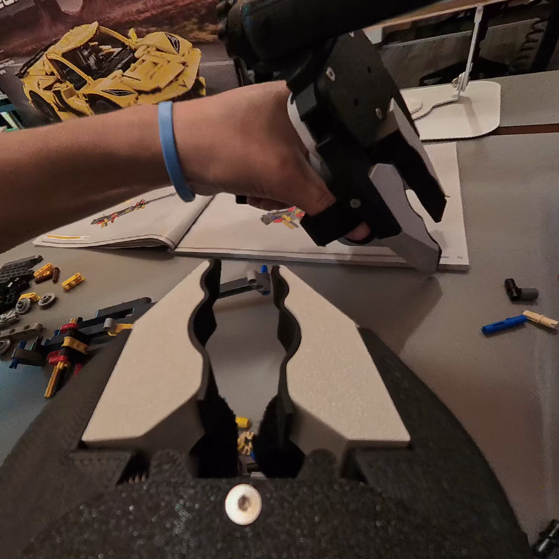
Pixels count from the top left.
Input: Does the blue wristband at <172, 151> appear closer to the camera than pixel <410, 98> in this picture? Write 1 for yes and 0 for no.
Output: 1
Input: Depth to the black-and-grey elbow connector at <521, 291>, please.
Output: 20.5 cm
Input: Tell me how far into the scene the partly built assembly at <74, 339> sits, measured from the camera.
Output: 21.7 cm
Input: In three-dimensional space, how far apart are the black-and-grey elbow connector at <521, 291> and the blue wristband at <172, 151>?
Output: 23.2 cm
